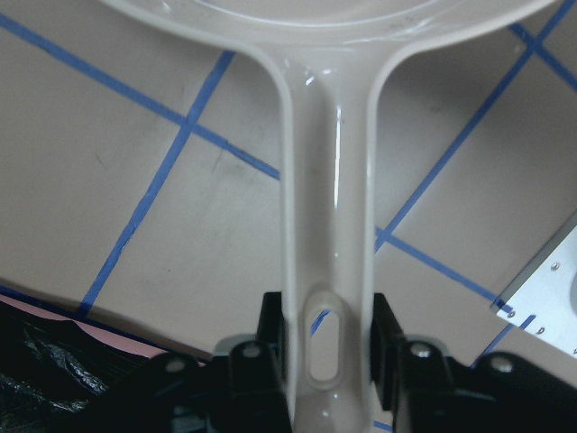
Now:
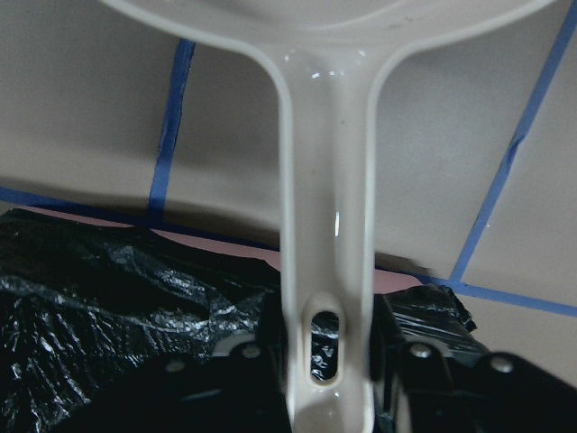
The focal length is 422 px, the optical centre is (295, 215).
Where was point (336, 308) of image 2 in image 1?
moved
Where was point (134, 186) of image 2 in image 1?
[74, 293]
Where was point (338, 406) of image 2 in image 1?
moved
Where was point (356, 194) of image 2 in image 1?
moved
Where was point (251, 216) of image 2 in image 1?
[149, 325]
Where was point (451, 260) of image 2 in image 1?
hidden
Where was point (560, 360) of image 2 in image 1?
out of view
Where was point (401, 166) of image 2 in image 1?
[254, 314]
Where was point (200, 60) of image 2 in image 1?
[141, 234]
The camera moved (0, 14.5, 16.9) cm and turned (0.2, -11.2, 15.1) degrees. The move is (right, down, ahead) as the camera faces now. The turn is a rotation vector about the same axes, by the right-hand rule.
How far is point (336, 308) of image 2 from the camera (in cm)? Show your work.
In image 1: it moved, so can't triangulate
Depth by eye: about 14.2 cm
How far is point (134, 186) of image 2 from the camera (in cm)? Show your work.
In image 1: (74, 293)
Lens distortion: small
Without the rotation = (74, 293) rotated by (-0.2, 11.2, -15.1) degrees = (195, 330)
Disparity in y = 330 - 186 = 144 px
Pixels from centre = 330 - 215 = 115 px
Depth = (focal length * move down - pixels from centre * move ahead) / disparity = (422 * 14.5 - 115 * 16.9) / 144 = (6119 - 1943.5) / 144 = 4175.5 / 144 = 29.0 cm
